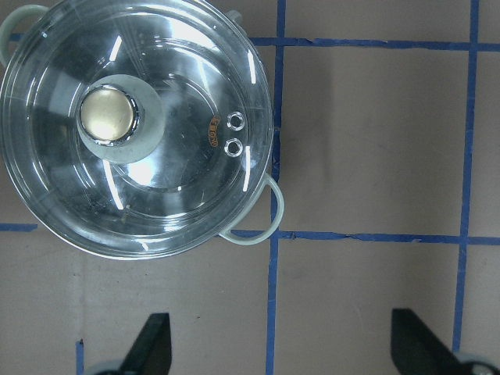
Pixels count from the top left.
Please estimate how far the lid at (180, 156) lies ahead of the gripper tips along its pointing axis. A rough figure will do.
Approx. 26 centimetres.
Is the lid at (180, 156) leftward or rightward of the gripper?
Looks like left.
